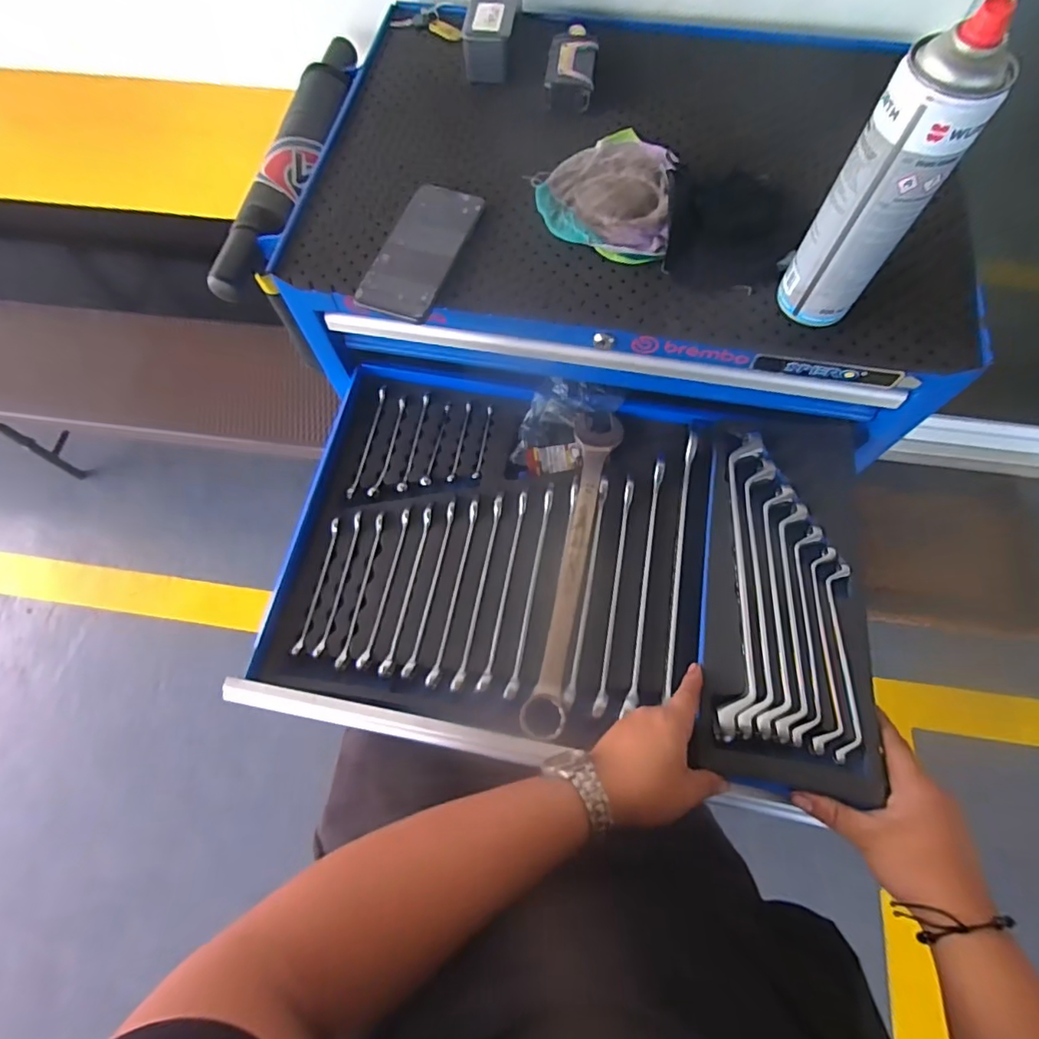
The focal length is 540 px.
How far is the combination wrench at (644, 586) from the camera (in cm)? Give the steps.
Opposite edges: (664, 460), (630, 712)
True size parallel to the image plane ≈ 26.5 cm
Size in pixels = √((664 − 630)² + (712 − 460)²) = 254 px
Depth = focal length × true size / size in pixels = 540 × 26.5 / 254 = 56.3 cm
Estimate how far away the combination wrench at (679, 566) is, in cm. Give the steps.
Opposite edges: (692, 430), (664, 702)
True size parallel to the image plane ≈ 28.8 cm
Size in pixels = √((692 − 664)² + (702 − 430)²) = 273 px
Depth = focal length × true size / size in pixels = 540 × 28.8 / 273 = 57.0 cm
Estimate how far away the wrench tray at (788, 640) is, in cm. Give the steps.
Opposite edges: (790, 423), (790, 790)
True size parallel to the image plane ≈ 35.8 cm
Size in pixels = 790 − 423 = 367 px
Depth = focal length × true size / size in pixels = 540 × 35.8 / 367 = 52.7 cm
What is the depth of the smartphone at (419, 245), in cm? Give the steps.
Opposite edges: (453, 190), (386, 314)
True size parallel to the image plane ≈ 13.9 cm
Size in pixels = √((453 − 386)² + (314 − 190)²) = 141 px
Depth = focal length × true size / size in pixels = 540 × 13.9 / 141 = 53.2 cm
